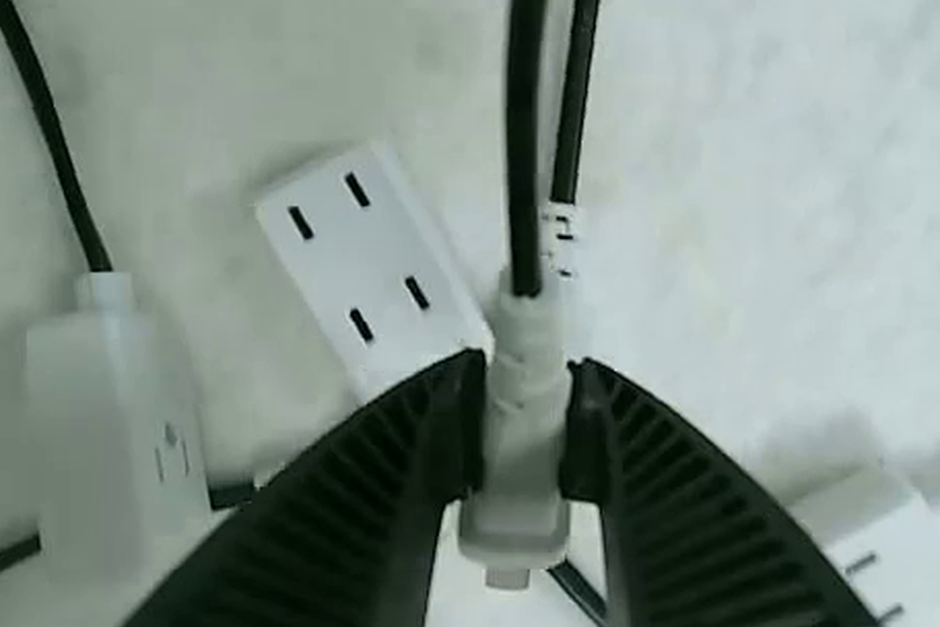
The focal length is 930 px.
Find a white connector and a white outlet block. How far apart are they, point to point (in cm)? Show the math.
White connector: pixel (877, 531), depth ~ 18.8 cm
White outlet block: pixel (359, 271), depth ~ 19.6 cm
Difference across the image ~ 11.7 cm
Depth difference = 19.6 - 18.8 = 0.8 cm
Distance = sqrt(difference across the image**2 + depth difference**2) = sqrt(11.7**2 + 0.8**2) = 11.7 cm
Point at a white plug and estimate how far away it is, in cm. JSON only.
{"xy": [512, 504], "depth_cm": 12.3}
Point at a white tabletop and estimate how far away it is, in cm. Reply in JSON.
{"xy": [920, 87], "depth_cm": 20.0}
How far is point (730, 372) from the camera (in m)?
0.20
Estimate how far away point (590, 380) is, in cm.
12.7
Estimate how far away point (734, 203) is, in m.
0.20
